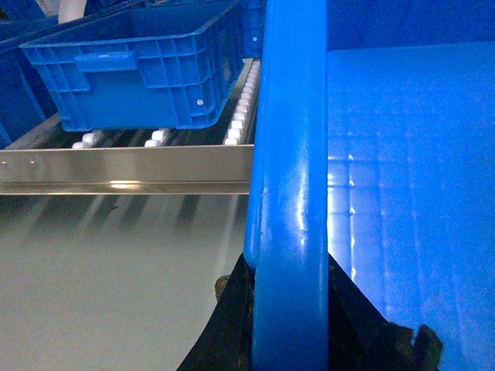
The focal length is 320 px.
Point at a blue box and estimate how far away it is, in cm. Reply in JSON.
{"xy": [136, 69], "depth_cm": 51.8}
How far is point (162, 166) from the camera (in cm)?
53.1
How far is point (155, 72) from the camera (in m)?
0.53
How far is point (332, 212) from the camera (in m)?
0.23
